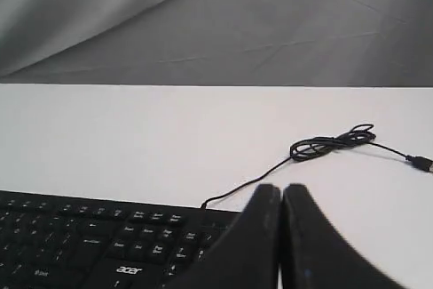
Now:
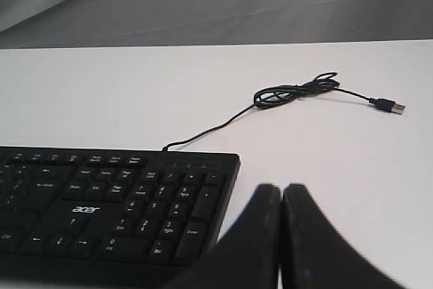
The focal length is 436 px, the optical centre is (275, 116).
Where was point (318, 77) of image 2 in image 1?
[354, 129]
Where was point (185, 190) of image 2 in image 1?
hidden
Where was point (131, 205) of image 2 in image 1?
[172, 269]
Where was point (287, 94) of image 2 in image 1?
[323, 147]
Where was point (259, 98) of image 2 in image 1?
[295, 150]
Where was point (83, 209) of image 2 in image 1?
[127, 269]
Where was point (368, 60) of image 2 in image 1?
[405, 109]
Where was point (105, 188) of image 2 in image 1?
[147, 247]
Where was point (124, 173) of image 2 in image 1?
[166, 233]
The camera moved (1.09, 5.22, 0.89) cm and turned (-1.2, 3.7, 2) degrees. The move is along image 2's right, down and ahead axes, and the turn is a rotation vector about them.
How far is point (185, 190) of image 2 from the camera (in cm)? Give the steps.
Match in image 1: hidden, so can't triangulate
Estimated depth ≈ 37.2 cm
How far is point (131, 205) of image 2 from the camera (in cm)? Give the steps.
Match in image 1: (172, 269)
Lens distortion: small
Without the rotation = (172, 269) rotated by (1.2, -3.7, -2) degrees = (148, 265)
Disparity in y = 265 - 205 = 60 px
Pixels from centre = 265 - 116 = 149 px
Depth = (focal length · move down - pixels from centre · move ahead) / disparity = (436 · 5.22 - 149 · 0.89) / 60 = (2275.92 - 132.61) / 60 = 2143.31 / 60 = 35.7 cm
